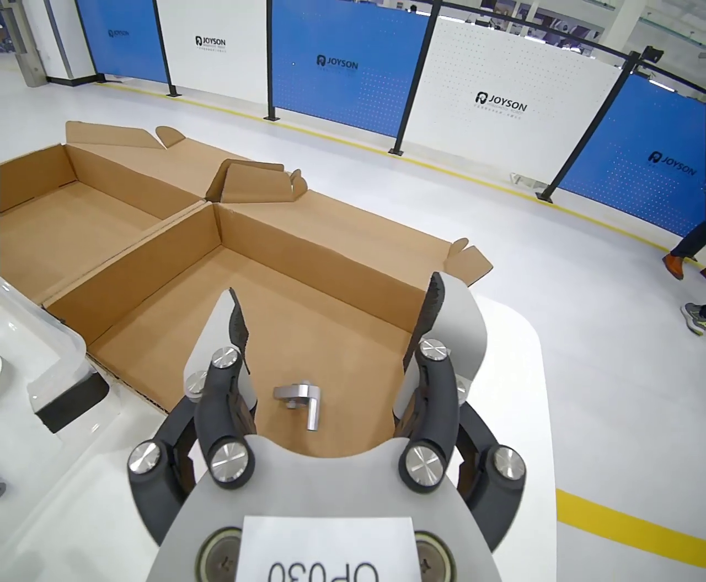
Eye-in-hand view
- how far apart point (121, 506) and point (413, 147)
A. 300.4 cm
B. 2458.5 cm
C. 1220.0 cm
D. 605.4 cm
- A
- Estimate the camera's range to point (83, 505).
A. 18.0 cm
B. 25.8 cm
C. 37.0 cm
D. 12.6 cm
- A
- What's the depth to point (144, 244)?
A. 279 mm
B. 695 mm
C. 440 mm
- A
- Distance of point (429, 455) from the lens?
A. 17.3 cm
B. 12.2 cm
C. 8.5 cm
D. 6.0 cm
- D
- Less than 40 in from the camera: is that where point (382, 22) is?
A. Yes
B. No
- B
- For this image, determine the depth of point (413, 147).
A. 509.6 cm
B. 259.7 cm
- B
